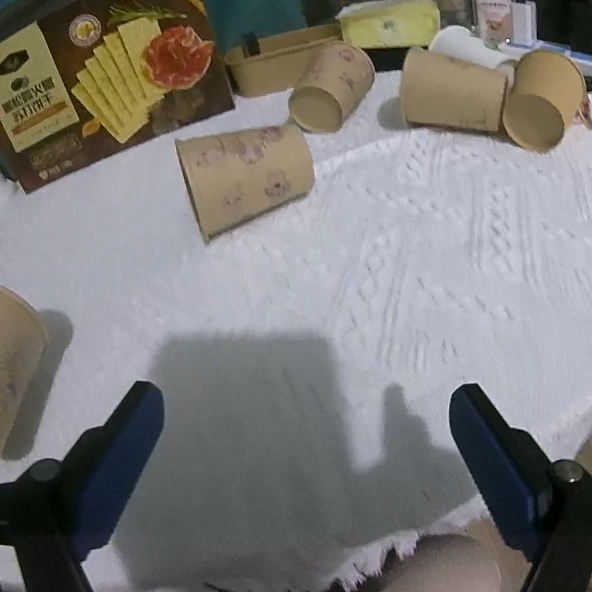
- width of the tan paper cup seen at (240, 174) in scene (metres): 0.058
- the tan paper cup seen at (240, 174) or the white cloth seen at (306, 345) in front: white cloth
